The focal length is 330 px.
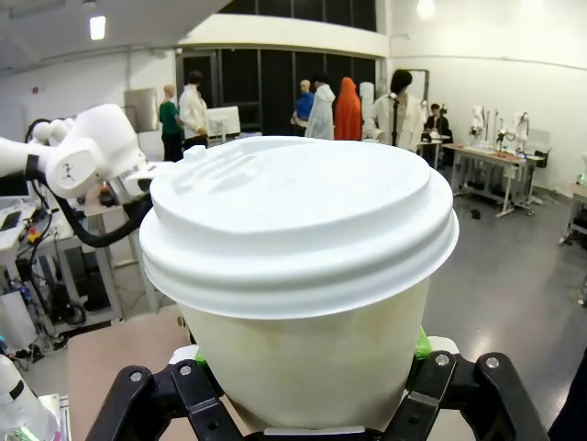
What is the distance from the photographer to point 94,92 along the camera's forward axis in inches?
200.53

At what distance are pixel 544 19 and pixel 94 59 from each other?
325.75 inches

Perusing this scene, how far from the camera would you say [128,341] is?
781 millimetres

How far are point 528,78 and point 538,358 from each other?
542.6cm

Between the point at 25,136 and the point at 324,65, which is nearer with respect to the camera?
the point at 25,136

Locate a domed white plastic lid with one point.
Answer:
(293, 221)

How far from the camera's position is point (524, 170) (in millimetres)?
4131

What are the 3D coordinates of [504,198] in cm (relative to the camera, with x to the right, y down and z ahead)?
(286.3, -39.7, 391.0)

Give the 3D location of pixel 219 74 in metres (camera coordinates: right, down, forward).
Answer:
(-1.512, -3.101, 6.185)

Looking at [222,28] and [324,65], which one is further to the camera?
[324,65]

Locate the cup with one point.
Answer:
(303, 359)

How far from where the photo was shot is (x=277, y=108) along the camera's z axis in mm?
7037

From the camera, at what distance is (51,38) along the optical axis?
122.38 inches

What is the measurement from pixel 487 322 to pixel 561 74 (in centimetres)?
508.9

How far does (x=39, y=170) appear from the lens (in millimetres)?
507

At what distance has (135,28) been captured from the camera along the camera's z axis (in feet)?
12.736

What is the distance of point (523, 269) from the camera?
261.8cm

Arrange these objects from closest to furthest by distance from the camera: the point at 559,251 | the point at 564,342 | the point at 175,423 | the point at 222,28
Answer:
1. the point at 175,423
2. the point at 564,342
3. the point at 559,251
4. the point at 222,28

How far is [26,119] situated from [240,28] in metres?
4.577
